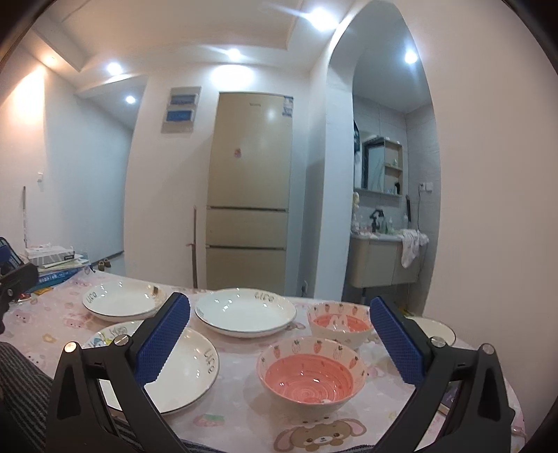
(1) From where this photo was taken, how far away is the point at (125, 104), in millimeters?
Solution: 2033
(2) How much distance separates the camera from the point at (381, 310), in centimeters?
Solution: 9.1
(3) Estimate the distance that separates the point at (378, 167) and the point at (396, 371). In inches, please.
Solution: 84.6
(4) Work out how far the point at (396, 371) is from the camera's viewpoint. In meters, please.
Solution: 0.238
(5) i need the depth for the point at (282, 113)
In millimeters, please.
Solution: 1283
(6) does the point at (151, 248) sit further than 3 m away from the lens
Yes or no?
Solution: No.
